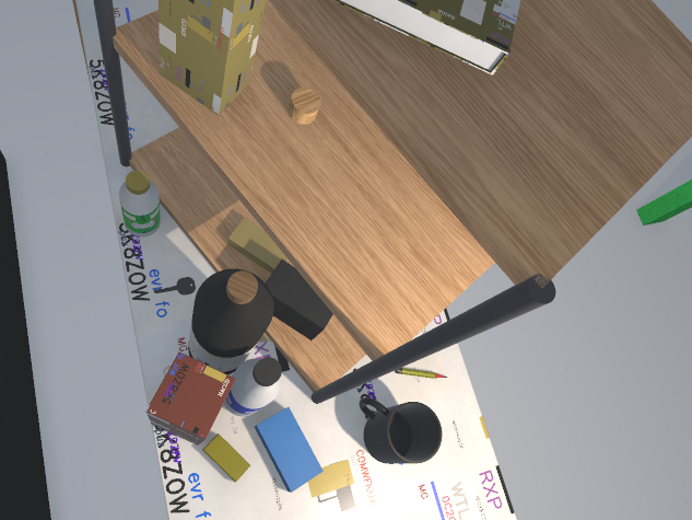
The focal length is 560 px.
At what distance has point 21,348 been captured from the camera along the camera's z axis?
57.34 inches

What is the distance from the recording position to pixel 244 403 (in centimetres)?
68.3

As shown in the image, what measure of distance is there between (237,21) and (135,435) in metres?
1.360

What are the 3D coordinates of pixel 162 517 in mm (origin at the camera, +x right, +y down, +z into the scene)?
(-497, 695, 1513)

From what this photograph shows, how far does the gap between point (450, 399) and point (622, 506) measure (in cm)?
140.4

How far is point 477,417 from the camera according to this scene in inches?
35.95

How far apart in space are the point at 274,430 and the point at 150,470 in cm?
93.5

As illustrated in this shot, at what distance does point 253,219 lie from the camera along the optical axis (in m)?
0.899

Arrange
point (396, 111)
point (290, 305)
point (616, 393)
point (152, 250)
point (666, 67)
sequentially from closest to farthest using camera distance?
point (396, 111) → point (666, 67) → point (290, 305) → point (152, 250) → point (616, 393)

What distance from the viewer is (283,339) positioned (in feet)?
2.780

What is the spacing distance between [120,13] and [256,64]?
46.8cm

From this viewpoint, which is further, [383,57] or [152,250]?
[152,250]

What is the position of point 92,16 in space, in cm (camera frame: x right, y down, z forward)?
(-43.6, -41.7, 96.0)

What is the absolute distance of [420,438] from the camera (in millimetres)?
837

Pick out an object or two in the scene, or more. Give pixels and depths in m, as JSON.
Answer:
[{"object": "box", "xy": [297, 301], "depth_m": 0.790}, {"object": "bottle", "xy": [229, 319], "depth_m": 0.583}]

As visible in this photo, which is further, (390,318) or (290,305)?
(290,305)

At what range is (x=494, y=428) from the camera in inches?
73.75

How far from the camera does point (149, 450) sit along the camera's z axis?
1.558 meters
